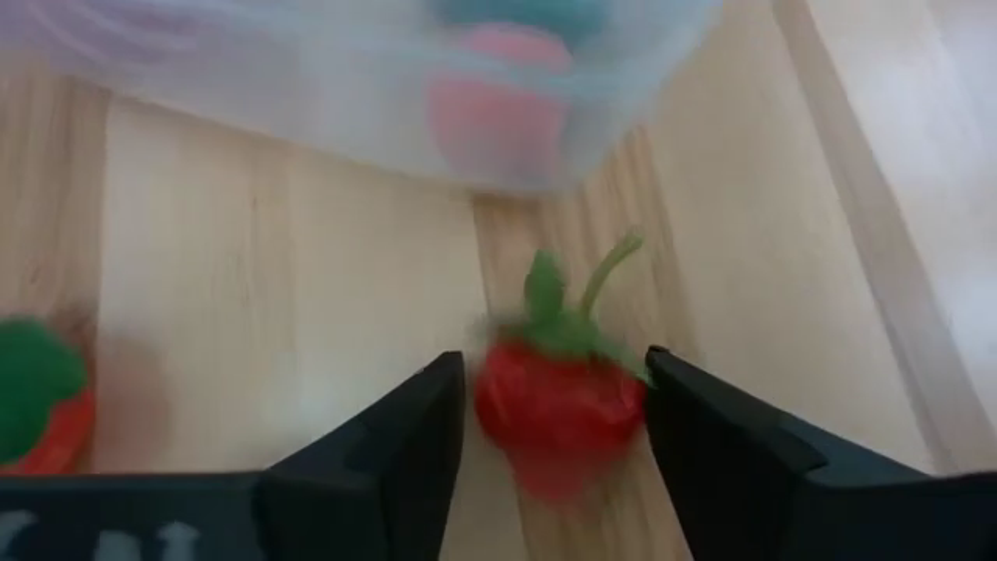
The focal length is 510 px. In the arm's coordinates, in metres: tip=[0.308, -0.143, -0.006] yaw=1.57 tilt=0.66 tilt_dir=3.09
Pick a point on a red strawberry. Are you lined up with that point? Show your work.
Red strawberry: pixel (558, 402)
Going straight down, the gripper lands at: (550, 374)
Error right in the image ≈ 0.001 m
Error up in the image ≈ -0.007 m
Image right, in the arm's axes = (cos(yaw), sin(yaw)) = (cos(1.57), sin(1.57)) = (0.001, 1.000)
Image up, in the arm's axes = (-sin(yaw), cos(yaw)) = (-1.000, 0.001)
Move = error right * image right + error up * image up = 0.001 * (0.001, 1.000) + (-0.007) * (-1.000, 0.001) = (0.007, 0.001) m
Target = tip + move = (0.308, -0.143) + (0.007, 0.001) = (0.315, -0.142) m
Distance to move = sqrt(0.007^2 + 0.001^2) = 0.007 m
Lined up (within 0.02 m)? 0.007 < 0.02, so yes
